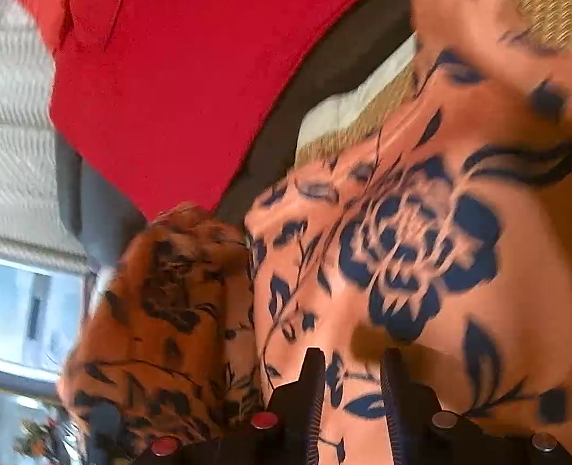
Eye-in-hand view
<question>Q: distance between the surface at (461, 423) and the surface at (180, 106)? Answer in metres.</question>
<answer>0.474 m</answer>
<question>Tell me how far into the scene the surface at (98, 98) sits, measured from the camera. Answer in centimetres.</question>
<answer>49.6 cm</answer>
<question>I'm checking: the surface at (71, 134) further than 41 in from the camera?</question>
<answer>No</answer>
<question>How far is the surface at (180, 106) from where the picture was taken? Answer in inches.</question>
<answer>17.0 in</answer>
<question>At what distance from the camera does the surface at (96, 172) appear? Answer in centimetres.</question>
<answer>67.2 cm</answer>
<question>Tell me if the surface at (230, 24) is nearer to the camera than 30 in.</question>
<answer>Yes</answer>
